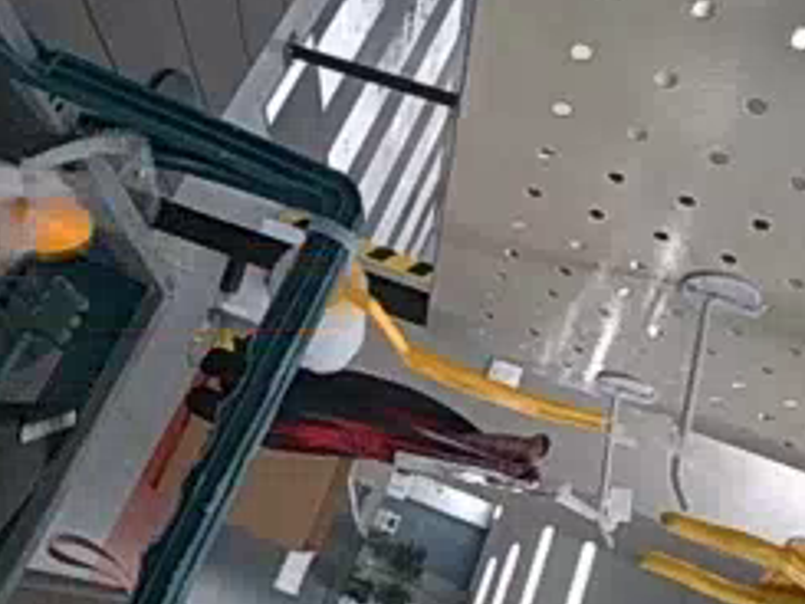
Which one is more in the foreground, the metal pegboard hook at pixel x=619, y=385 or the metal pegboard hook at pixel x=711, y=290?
The metal pegboard hook at pixel x=711, y=290

